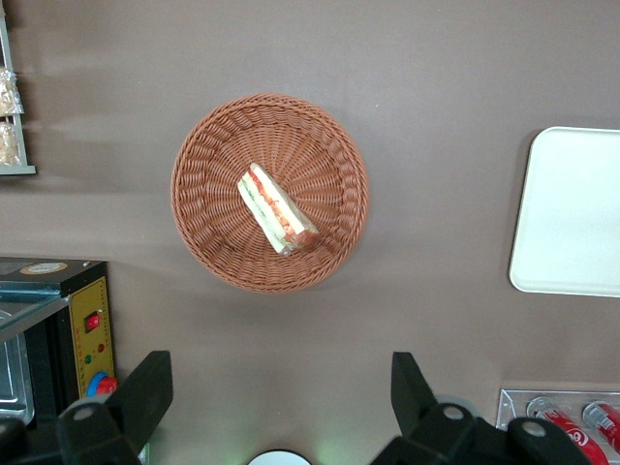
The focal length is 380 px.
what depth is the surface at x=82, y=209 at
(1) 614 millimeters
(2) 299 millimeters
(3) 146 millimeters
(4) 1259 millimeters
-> 1
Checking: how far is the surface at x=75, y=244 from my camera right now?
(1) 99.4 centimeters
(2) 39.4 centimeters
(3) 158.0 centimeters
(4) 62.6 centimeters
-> 4
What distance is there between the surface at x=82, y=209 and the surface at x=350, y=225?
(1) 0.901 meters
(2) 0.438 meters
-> 2
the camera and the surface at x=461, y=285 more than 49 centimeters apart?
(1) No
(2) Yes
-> 2
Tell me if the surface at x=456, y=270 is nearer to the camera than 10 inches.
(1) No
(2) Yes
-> 1
